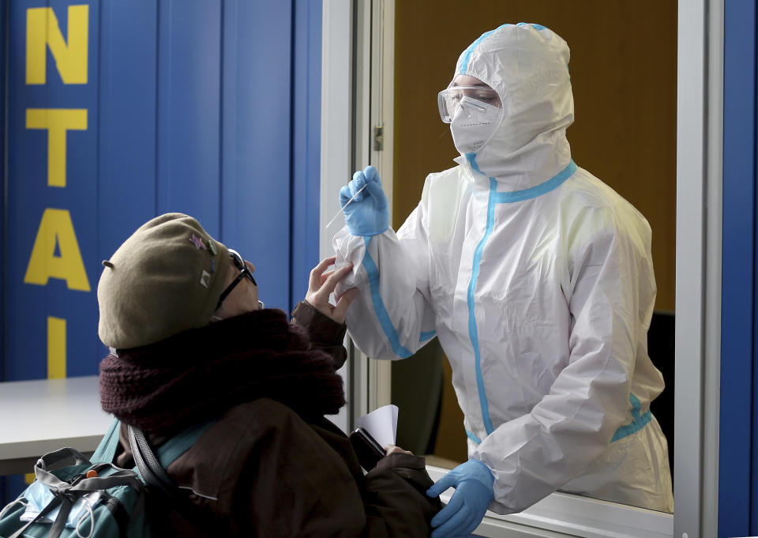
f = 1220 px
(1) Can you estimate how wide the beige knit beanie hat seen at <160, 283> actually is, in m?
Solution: 0.24
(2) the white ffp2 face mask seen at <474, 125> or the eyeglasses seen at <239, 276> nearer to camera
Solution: eyeglasses
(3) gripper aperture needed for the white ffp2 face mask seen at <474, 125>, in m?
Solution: 0.11
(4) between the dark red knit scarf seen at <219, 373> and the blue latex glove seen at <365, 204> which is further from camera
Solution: blue latex glove
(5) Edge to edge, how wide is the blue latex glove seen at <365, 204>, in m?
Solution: 0.10
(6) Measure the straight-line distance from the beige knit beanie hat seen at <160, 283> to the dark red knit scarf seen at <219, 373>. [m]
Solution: 0.17
